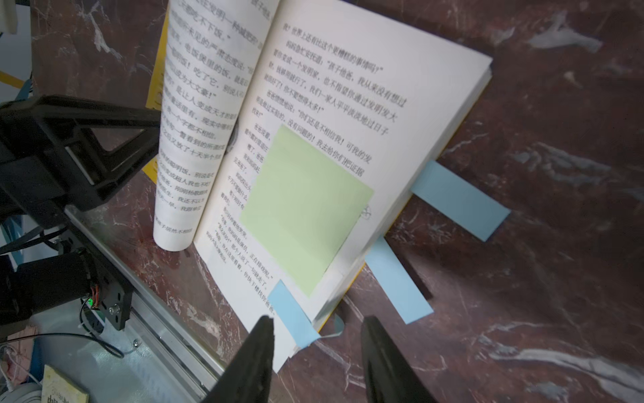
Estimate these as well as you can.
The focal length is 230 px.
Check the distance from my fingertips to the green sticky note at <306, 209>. Approx. 6.2 cm.
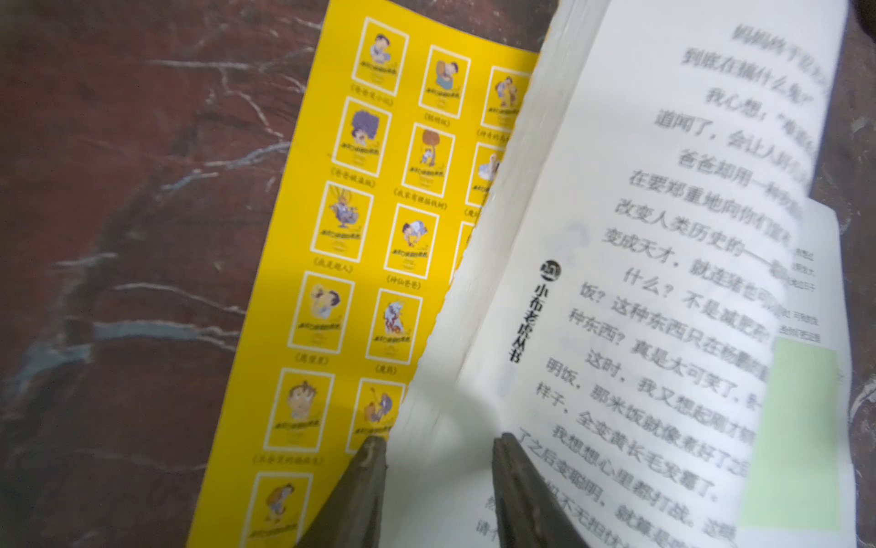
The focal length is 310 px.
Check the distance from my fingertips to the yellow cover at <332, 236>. Approx. 6.9 cm.
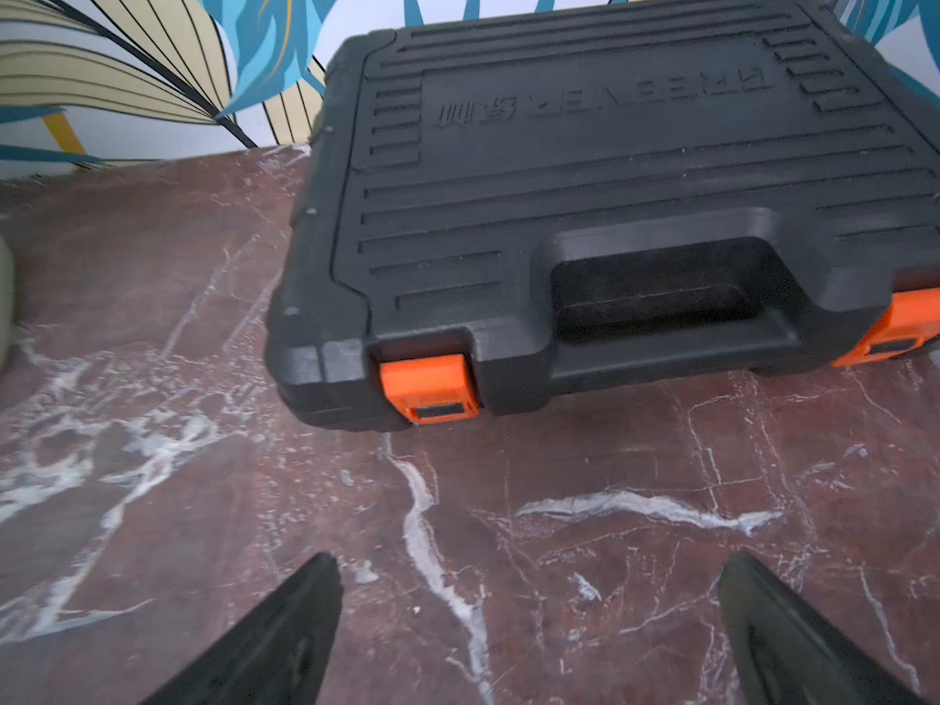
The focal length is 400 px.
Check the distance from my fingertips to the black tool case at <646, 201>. Approx. 16.4 cm.
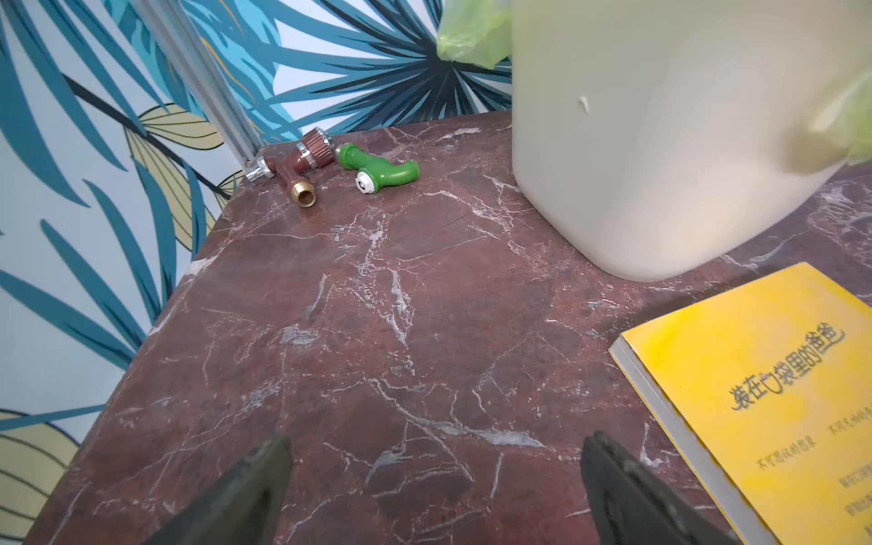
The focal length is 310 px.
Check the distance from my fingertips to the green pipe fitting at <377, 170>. Approx. 28.0 cm.
